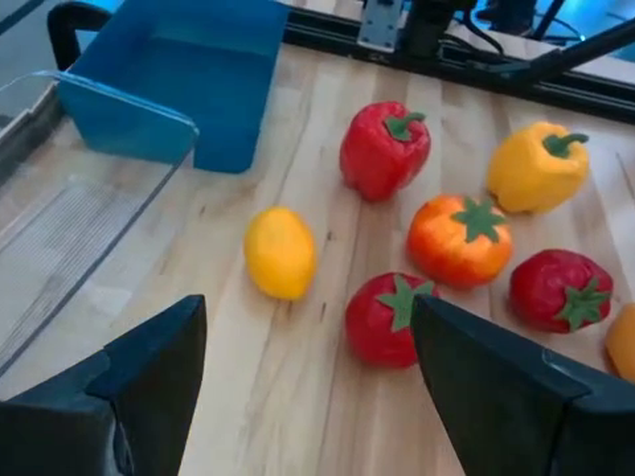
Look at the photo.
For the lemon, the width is 5 cm.
